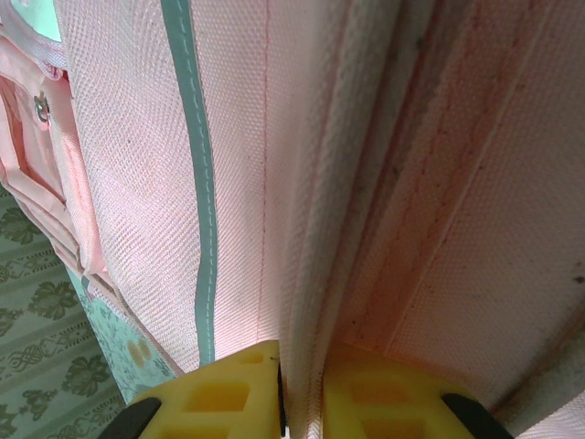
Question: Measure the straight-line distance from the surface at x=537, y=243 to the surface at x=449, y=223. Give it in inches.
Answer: 0.6 in.

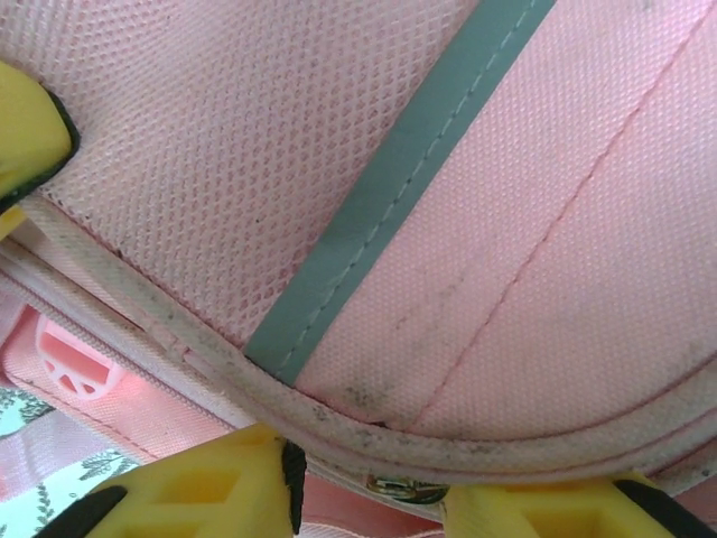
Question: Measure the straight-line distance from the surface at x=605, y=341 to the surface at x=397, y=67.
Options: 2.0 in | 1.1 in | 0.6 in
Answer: 2.0 in

